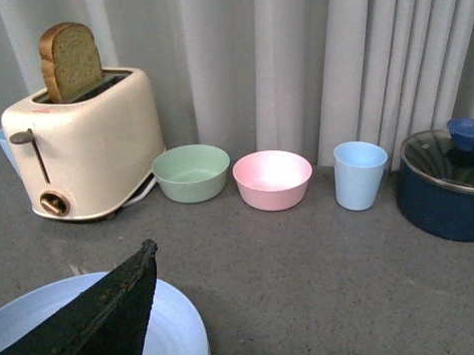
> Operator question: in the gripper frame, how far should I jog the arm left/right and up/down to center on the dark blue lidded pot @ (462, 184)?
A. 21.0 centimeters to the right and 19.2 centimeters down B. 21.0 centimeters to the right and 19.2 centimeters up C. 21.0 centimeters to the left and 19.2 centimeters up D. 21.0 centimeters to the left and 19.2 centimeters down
A. 21.0 centimeters to the right and 19.2 centimeters down
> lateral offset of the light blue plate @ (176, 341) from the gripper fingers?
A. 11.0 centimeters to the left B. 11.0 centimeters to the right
A. 11.0 centimeters to the left
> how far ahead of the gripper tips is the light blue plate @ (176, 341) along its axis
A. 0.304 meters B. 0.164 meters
B. 0.164 meters
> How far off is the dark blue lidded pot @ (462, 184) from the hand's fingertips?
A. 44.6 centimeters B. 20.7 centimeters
A. 44.6 centimeters
